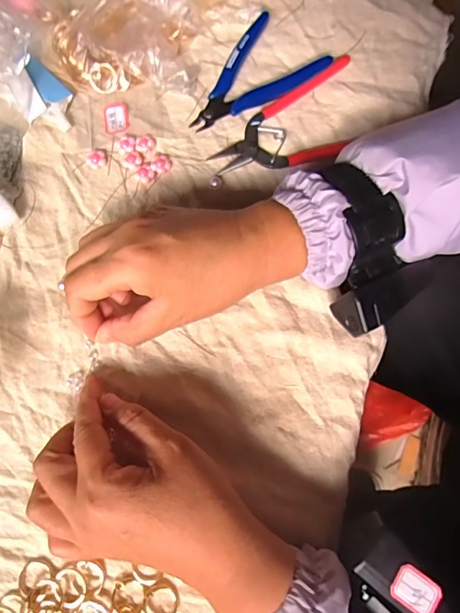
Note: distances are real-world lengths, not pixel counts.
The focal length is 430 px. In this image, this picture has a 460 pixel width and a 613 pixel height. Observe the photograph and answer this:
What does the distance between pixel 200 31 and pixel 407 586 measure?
0.43 metres

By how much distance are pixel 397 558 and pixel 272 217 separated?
207mm

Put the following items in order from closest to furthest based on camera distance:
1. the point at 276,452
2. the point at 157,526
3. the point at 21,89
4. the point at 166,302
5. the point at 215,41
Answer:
the point at 157,526, the point at 166,302, the point at 276,452, the point at 21,89, the point at 215,41

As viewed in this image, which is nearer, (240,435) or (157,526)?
(157,526)

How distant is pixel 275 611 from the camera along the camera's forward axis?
0.744 feet

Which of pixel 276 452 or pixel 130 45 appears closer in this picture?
pixel 276 452

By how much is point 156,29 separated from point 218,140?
0.337 ft

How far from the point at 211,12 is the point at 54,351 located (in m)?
0.31

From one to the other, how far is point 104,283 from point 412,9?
36.0cm

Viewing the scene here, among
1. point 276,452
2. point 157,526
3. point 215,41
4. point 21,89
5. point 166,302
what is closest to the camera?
point 157,526

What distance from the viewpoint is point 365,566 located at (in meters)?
0.24

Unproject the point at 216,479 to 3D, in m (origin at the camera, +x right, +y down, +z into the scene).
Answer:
(-0.008, 0.099, 0.248)

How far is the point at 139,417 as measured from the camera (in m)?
0.26

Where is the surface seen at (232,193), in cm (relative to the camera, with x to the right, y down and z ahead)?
(0.2, -8.8, 33.7)

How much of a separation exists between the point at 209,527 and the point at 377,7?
1.416 feet

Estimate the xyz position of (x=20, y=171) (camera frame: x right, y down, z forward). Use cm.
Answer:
(-17.0, -11.0, 34.2)

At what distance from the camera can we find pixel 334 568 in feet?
0.80

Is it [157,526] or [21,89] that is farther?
[21,89]

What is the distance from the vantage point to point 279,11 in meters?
0.38

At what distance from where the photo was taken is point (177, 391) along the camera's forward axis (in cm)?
30.0

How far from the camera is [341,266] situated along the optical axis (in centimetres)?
27.4

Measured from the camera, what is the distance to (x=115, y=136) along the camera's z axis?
347mm

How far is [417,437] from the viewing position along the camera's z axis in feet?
2.65
